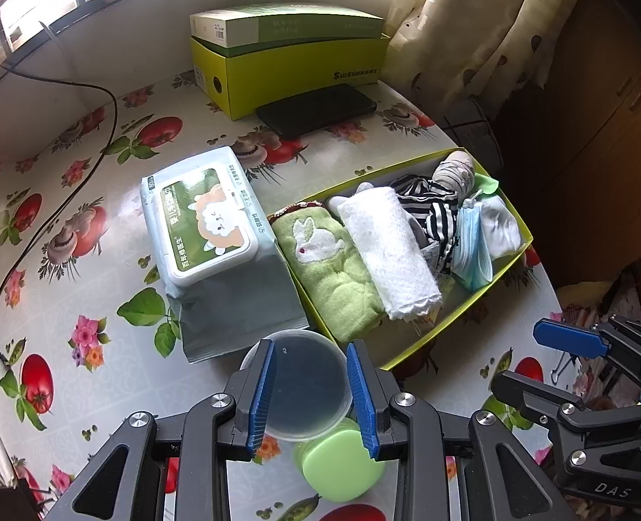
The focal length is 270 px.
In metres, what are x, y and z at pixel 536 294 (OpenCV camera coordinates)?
(0.285, 0.038, 0.276)

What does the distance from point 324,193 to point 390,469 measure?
0.835 ft

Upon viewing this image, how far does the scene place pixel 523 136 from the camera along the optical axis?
653 millimetres

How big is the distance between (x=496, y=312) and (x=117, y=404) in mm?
394

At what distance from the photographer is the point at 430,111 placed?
465 mm

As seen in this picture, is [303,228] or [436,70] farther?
[436,70]

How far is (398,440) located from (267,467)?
0.561 feet

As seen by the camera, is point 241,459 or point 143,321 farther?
point 143,321

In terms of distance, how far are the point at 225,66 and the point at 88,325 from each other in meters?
0.313

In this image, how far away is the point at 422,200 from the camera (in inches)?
9.60

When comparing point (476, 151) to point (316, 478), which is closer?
point (316, 478)

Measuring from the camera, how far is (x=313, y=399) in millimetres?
153

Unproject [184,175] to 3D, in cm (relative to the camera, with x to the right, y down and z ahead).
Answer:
(-11.0, -7.2, 19.7)

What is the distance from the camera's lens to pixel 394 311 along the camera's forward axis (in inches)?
6.93

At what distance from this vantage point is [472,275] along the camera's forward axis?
0.232m

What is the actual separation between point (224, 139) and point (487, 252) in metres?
0.322

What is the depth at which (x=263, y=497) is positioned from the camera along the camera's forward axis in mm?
158

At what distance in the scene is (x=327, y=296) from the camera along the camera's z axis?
192mm

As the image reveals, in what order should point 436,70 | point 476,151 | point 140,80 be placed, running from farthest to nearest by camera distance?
point 476,151, point 436,70, point 140,80

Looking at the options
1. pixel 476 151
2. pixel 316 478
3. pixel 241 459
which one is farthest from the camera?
pixel 476 151

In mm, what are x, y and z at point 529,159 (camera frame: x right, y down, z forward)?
(709, -356, 680)

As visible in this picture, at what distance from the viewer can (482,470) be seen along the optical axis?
0.045 metres

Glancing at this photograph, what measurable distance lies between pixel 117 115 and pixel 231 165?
322 millimetres
